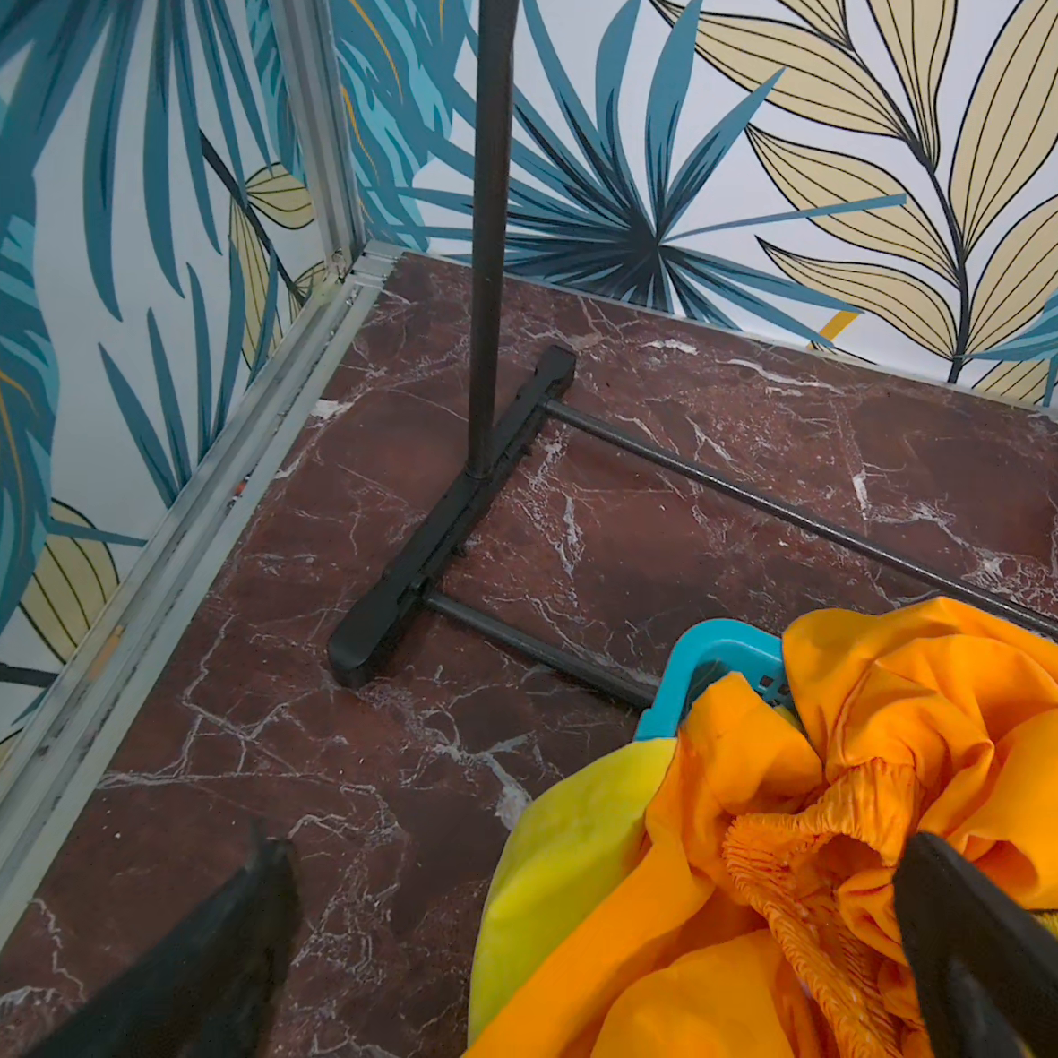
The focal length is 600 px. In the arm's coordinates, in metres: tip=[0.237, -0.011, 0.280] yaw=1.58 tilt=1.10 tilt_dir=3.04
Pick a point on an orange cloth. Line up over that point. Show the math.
Orange cloth: at (976, 738)
Spot straight below the gripper: (512, 926)
Gap right in the image ~ 0.176 m
Gap up in the image ~ 0.057 m
Image right, in the arm's axes = (cos(yaw), sin(yaw)) = (cos(1.58), sin(1.58)) = (-0.009, 1.000)
Image up, in the arm's axes = (-sin(yaw), cos(yaw)) = (-1.000, -0.009)
Move = gap right * image right + gap up * image up = 0.176 * (-0.009, 1.000) + 0.057 * (-1.000, -0.009) = (-0.059, 0.175) m
New position = tip + move = (0.237, -0.011) + (-0.059, 0.175) = (0.178, 0.164) m
Length of the move = sqrt((-0.059)**2 + 0.175**2) = 0.185 m
Lined up before moving (within 0.02 m)? 0.185 >= 0.02, so no
